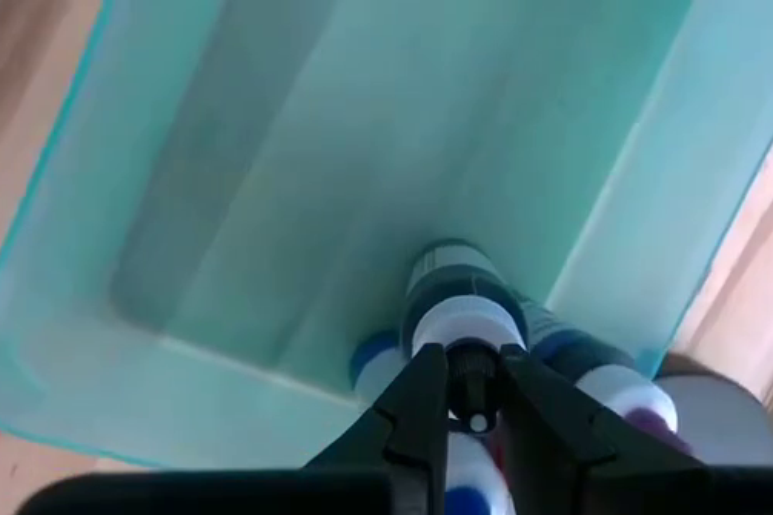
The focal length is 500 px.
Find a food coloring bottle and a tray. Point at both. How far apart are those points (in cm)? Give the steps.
Food coloring bottle: at (464, 295), depth ≈ 12.1 cm
Tray: at (312, 169), depth ≈ 18.7 cm
Offset across the image ≈ 6.9 cm
Depth offset = 18.7 - 12.1 = 6.6 cm
Total distance = √(offset across the image² + depth offset²) = √(6.9² + 6.6²) = 9.5 cm
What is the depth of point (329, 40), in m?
0.179
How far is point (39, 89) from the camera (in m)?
0.160
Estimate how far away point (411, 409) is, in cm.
7.4
